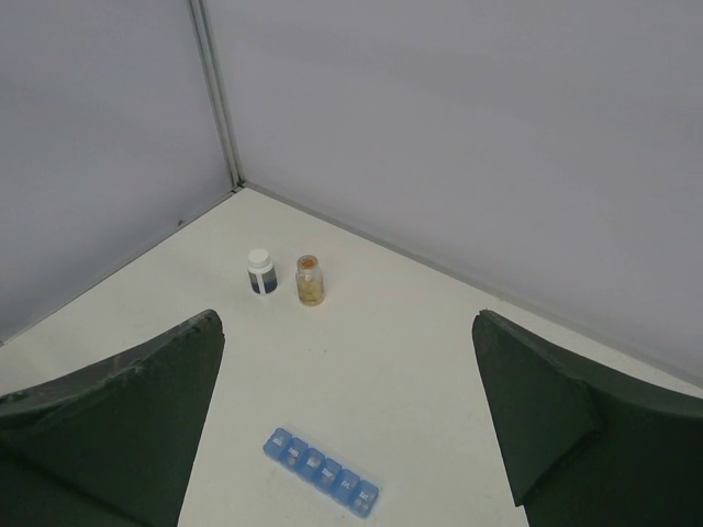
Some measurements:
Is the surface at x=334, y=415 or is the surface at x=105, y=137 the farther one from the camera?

The surface at x=105, y=137 is further away.

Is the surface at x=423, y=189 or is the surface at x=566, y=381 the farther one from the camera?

The surface at x=423, y=189 is further away.

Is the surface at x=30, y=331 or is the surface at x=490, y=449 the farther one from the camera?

The surface at x=30, y=331 is further away.

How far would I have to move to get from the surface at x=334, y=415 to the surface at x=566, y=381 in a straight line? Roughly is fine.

Around 62 cm.

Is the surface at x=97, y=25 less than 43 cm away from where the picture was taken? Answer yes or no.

no

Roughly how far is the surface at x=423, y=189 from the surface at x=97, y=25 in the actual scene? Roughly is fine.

Around 65 cm.

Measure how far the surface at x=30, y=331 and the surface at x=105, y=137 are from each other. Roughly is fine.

About 39 cm, straight-line.

